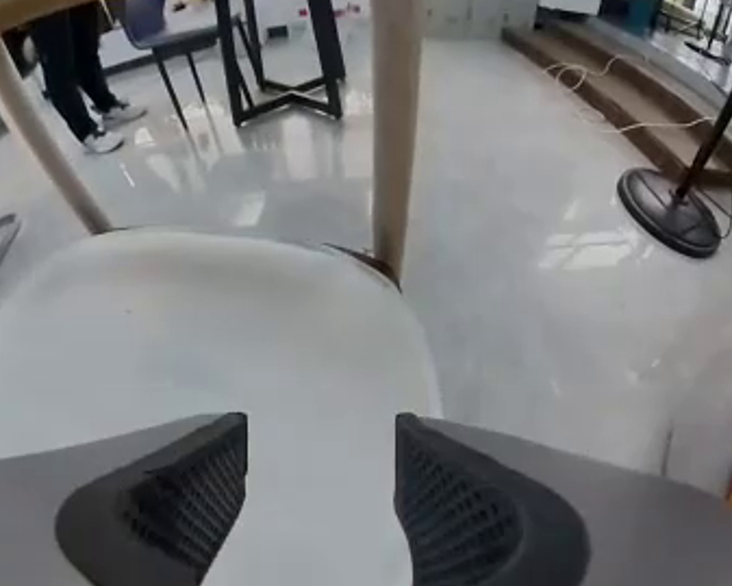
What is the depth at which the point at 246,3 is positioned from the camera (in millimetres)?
1505

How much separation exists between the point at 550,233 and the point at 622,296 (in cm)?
35.1

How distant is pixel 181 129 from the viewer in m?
1.759

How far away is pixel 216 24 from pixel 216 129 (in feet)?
2.014

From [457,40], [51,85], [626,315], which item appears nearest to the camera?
[626,315]

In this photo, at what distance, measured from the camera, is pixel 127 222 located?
127.2 centimetres

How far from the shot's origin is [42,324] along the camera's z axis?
0.212 meters

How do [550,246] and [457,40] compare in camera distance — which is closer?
[550,246]

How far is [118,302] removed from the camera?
0.233 metres

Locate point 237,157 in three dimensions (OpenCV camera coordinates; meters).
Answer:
(-0.653, -0.692, 1.522)

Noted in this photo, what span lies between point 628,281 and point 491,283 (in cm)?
55.4

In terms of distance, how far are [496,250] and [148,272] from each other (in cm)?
112.8

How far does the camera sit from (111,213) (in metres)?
1.310

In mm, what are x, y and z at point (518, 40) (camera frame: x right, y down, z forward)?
(1536, -2361, 2525)

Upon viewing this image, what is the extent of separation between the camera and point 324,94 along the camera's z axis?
6.139ft

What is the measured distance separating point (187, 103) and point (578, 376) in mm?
2781

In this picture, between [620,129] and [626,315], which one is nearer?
[626,315]

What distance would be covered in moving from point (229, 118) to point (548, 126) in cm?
195.5

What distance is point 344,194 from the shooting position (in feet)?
4.352

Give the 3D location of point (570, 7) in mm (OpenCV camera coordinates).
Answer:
(2265, -2886, 2465)

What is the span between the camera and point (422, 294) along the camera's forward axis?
1055mm

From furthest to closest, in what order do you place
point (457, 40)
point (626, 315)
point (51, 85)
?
point (457, 40) > point (51, 85) > point (626, 315)
